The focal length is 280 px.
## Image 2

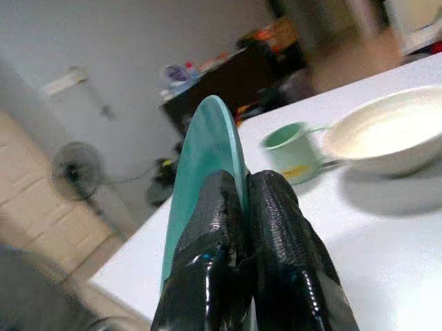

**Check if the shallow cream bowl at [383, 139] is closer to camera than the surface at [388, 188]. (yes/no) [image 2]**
No.

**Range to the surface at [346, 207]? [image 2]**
~34.7 cm.

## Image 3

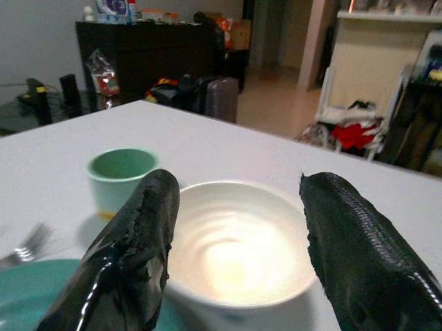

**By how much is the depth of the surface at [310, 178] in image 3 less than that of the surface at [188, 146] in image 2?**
14.1 cm.

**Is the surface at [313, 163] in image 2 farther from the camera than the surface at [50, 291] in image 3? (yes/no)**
Yes.

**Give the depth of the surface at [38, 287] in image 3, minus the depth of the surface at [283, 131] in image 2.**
-22.9 cm.

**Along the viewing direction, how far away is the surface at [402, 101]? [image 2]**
~36.4 cm.

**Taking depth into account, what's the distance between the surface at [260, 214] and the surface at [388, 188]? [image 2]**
~32.5 cm.

